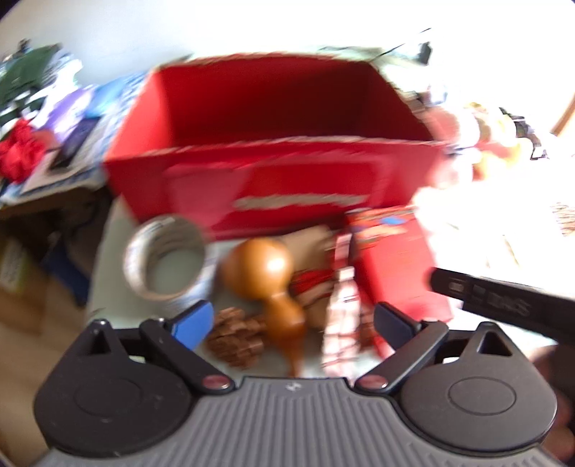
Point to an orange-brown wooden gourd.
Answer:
(266, 276)

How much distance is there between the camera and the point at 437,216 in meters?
0.310

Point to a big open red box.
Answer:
(272, 143)

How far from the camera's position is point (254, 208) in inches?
9.36

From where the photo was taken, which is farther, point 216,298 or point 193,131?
point 193,131

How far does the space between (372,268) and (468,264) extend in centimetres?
16.2

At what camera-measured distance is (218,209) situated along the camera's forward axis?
0.231m

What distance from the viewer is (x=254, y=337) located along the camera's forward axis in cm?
21.0

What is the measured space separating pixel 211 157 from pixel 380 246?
0.156m

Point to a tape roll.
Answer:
[165, 259]

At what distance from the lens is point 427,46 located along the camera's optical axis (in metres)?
0.527

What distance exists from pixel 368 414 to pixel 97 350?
3.55 inches

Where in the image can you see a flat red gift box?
[399,266]

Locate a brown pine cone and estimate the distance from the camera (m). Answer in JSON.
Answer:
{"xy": [235, 338], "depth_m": 0.203}

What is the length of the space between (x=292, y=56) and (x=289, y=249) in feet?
0.718

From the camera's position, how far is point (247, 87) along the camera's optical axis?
0.287 m

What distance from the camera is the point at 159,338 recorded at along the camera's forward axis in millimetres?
78

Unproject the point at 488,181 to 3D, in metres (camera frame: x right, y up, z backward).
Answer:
(0.337, 0.101, -0.368)

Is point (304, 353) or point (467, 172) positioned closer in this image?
point (304, 353)

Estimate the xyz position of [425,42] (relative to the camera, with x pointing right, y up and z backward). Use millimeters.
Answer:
(360, 542, -520)

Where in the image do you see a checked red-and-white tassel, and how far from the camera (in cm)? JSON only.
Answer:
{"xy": [341, 308], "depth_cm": 21.2}

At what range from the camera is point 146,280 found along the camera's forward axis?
8.89 inches

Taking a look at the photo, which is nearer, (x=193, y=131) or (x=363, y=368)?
(x=363, y=368)
